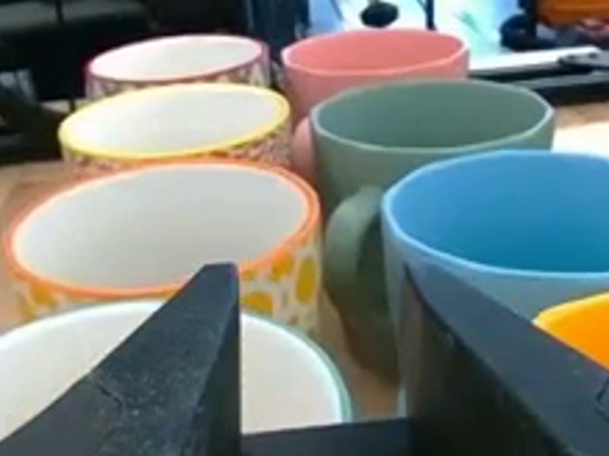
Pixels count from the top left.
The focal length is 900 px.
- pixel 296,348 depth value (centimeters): 17.7
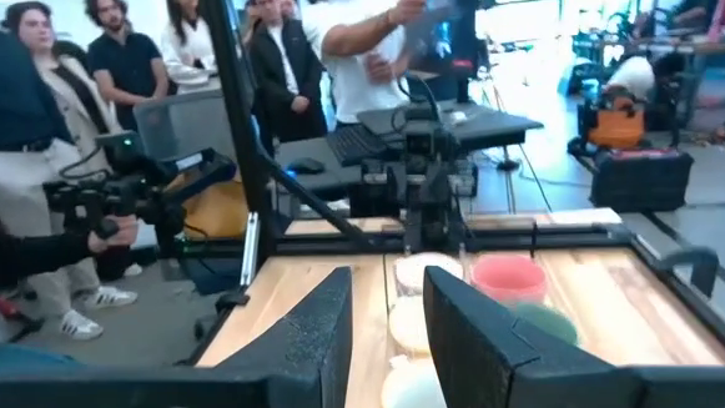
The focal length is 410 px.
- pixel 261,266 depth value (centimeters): 87.1
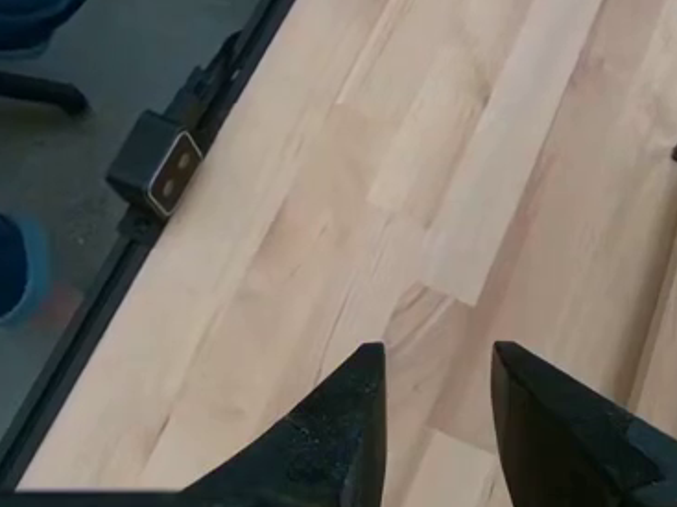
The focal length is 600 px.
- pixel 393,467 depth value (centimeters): 35.0
